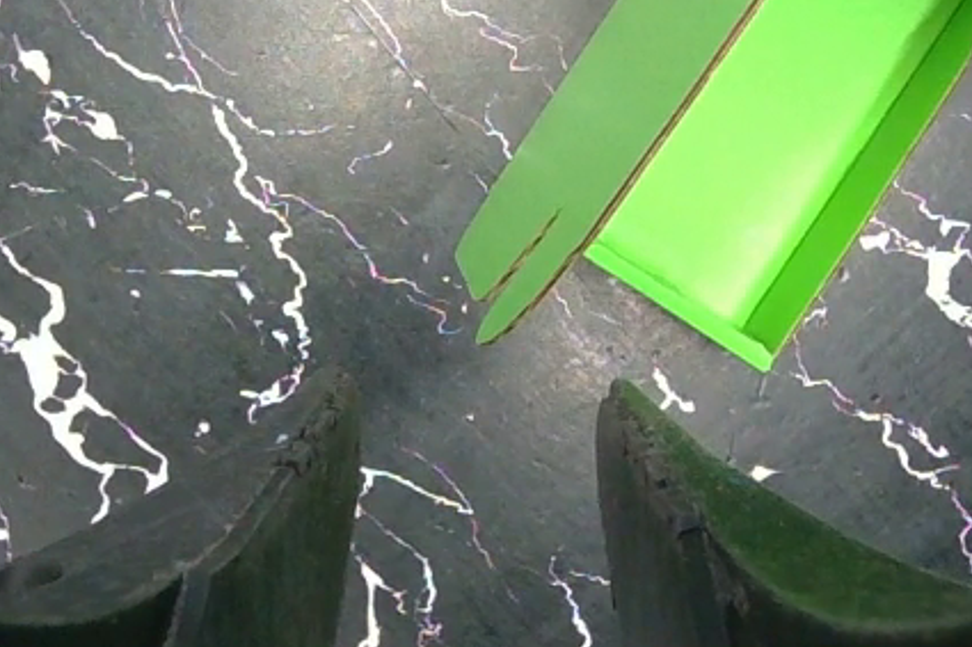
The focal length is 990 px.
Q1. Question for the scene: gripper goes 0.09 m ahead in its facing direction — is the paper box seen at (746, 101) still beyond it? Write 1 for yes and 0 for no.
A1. 1

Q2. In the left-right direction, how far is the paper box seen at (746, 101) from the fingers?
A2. 0.069 m to the right.

